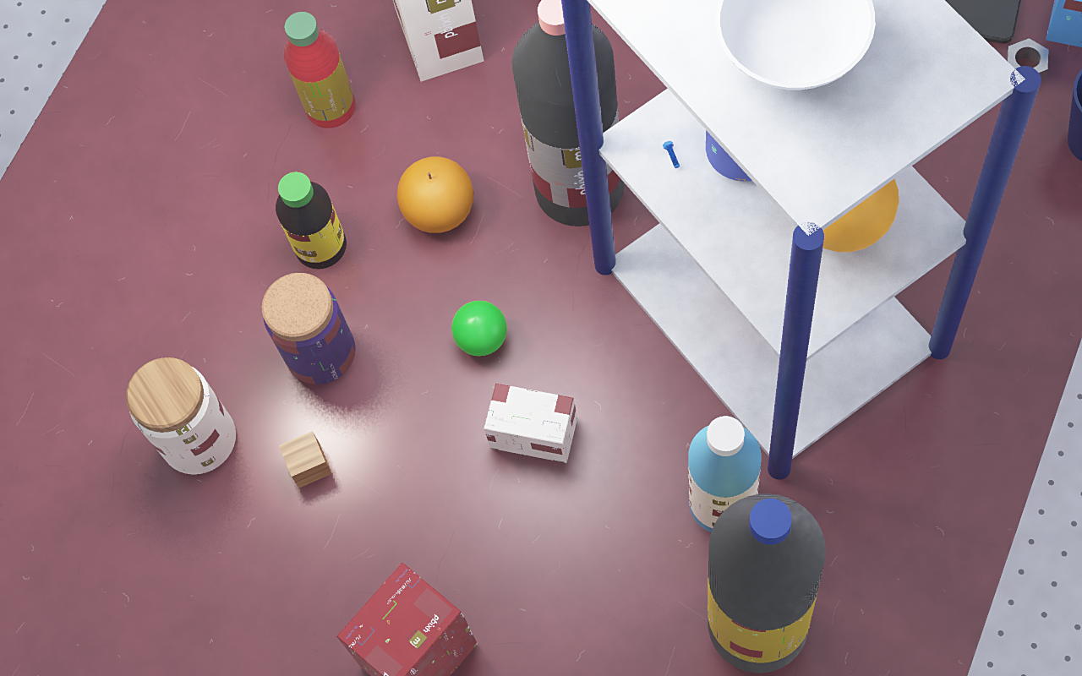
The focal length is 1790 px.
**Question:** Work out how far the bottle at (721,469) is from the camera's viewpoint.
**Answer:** It's 147 cm away.

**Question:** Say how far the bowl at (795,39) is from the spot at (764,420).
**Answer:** About 49 cm, straight-line.

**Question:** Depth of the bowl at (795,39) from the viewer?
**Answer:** Close to 124 cm.

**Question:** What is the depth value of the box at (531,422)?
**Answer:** The depth is 160 cm.

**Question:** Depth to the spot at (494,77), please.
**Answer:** Close to 181 cm.

